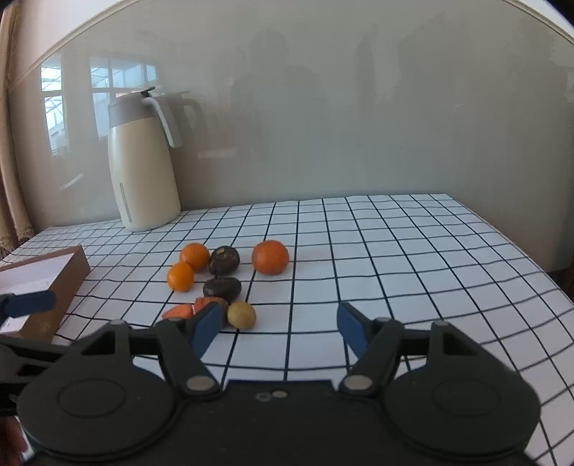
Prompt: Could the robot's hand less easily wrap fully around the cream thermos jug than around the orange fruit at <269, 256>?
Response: Yes.

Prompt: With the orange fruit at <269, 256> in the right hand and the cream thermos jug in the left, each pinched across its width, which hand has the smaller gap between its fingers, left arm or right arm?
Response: Right arm.

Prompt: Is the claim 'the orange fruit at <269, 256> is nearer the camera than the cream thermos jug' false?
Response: No.

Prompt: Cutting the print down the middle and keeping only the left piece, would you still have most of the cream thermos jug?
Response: Yes.

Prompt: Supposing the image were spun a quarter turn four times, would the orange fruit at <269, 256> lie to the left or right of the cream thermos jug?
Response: Right.

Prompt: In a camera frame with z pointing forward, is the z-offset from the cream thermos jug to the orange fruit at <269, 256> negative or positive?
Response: Negative.

